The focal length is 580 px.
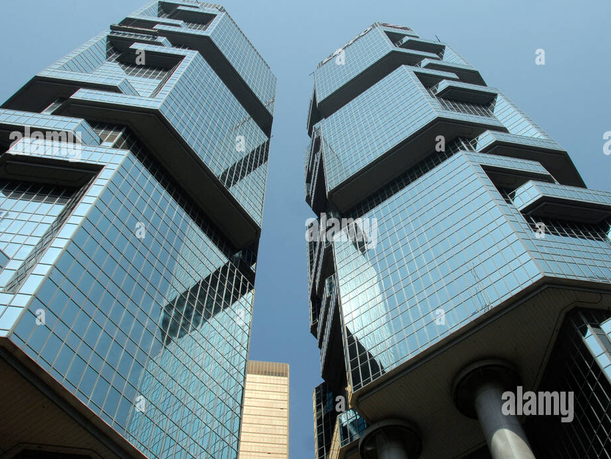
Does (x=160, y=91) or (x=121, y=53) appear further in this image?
(x=121, y=53)

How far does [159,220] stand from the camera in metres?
53.2

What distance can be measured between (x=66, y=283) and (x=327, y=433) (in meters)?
32.0

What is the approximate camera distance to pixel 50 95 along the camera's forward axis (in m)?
64.0

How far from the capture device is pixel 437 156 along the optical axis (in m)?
68.0

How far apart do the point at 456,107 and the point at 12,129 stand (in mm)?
50844

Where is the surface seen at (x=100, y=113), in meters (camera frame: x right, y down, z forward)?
(-19.98, -11.30, 59.17)

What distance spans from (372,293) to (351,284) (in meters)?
3.93

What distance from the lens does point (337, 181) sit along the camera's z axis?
242 ft

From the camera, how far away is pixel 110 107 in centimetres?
5888

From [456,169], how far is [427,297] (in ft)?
55.6

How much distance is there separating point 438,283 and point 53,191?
32.0 meters

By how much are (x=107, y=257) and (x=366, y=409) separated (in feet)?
72.0

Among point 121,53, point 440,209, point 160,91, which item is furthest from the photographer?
point 121,53

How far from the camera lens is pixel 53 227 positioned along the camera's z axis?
43529 mm

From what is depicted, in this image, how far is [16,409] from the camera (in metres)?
30.6

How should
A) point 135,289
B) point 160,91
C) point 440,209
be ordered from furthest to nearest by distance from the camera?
1. point 160,91
2. point 440,209
3. point 135,289

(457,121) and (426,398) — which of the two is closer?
(426,398)

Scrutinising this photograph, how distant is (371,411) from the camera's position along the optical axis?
43.2 metres

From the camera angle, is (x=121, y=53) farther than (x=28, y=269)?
Yes

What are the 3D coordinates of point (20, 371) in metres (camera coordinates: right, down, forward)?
(-14.22, 7.12, 29.81)

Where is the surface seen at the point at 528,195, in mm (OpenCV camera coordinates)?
(19544, -2958, 50356)

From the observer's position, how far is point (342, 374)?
63.1 m
